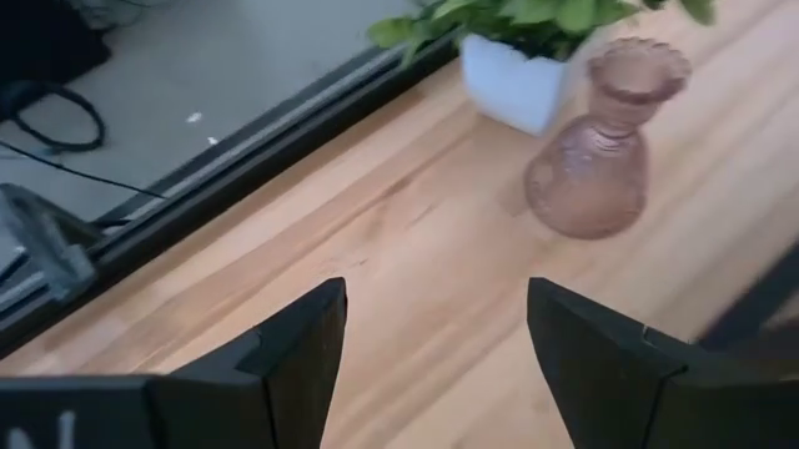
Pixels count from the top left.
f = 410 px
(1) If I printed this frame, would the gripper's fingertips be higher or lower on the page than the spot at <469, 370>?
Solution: higher
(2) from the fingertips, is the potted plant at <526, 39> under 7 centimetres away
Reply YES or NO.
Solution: NO
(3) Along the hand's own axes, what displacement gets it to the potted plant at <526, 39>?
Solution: 5.1 centimetres to the right, 7.6 centimetres up, 12.6 centimetres forward
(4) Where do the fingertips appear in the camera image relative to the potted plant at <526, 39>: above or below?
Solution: below
